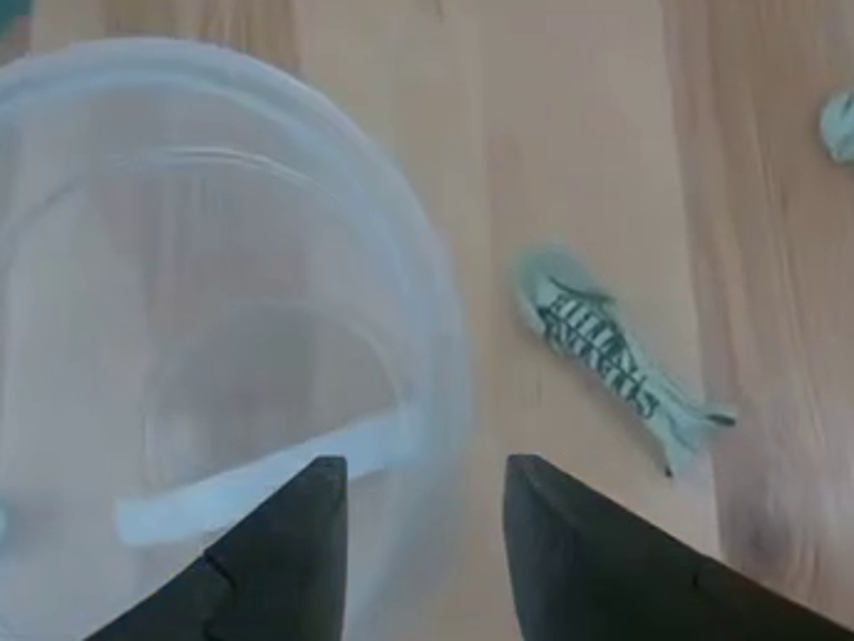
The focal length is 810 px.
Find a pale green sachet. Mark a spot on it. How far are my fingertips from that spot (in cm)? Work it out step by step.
Where the fingertips would meet: pixel (430, 487), depth ≈ 10.9 cm
Pale green sachet: pixel (572, 309), depth ≈ 17.6 cm
Forward = object depth - fingertip depth = 17.6 - 10.9 = 6.7 cm
Right of the fingertips ≈ 3.7 cm
Down from the fingertips ≈ -2.7 cm
Straight-line distance = √(forward² + right² + down²) = √(6.7² + 3.7² + (-2.7)²) = 8.1 cm
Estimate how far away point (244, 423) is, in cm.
19.9
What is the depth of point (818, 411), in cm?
16.5
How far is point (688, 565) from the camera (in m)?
0.07
